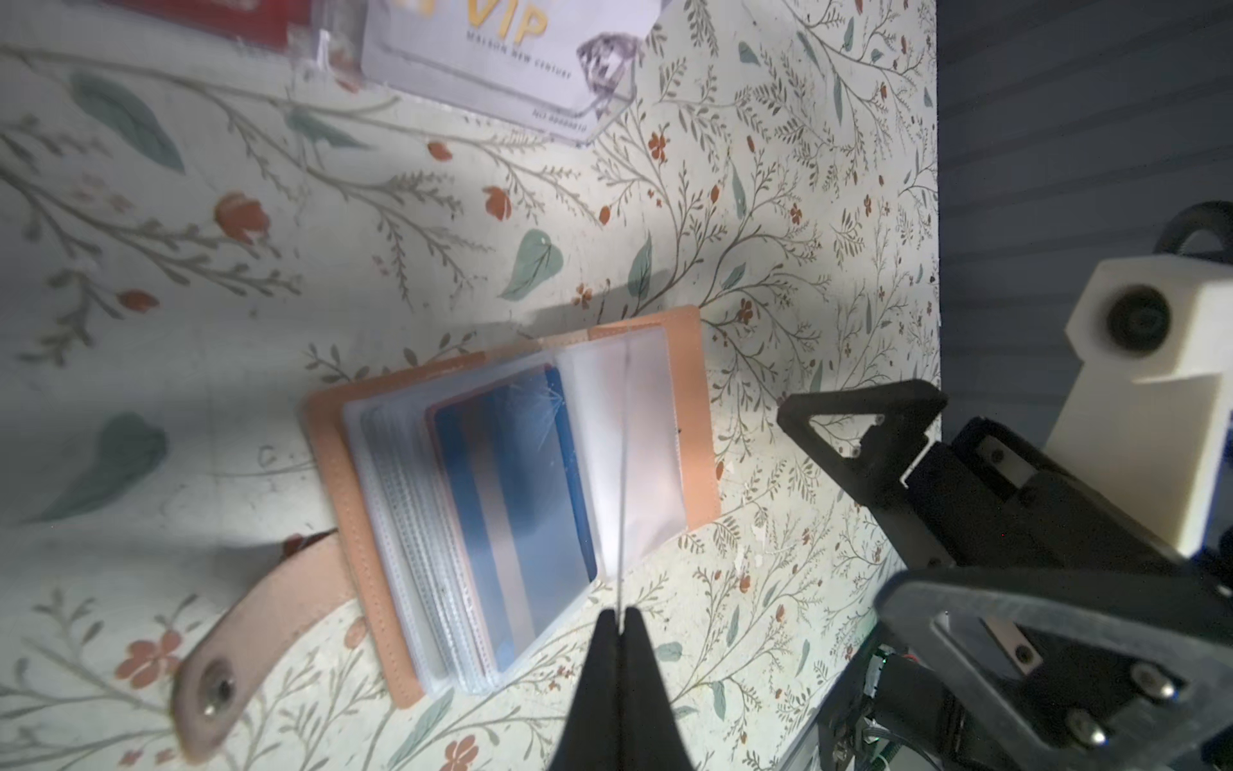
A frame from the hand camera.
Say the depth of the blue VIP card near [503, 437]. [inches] 5.7
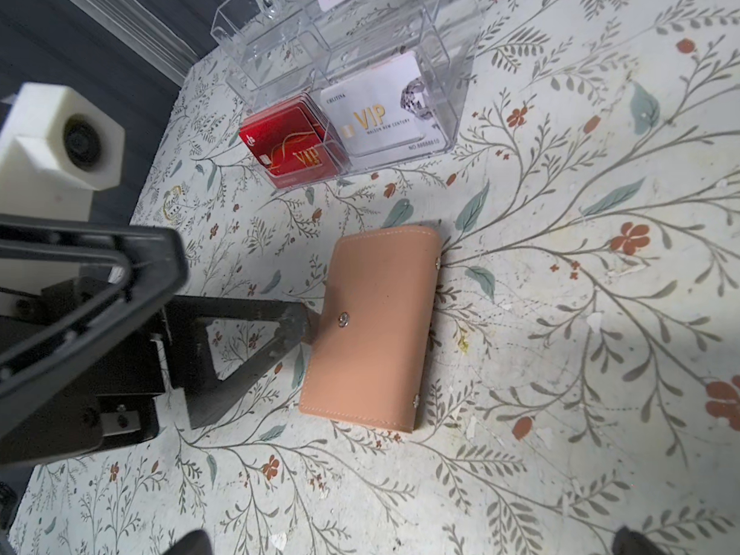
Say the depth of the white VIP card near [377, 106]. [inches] 10.8
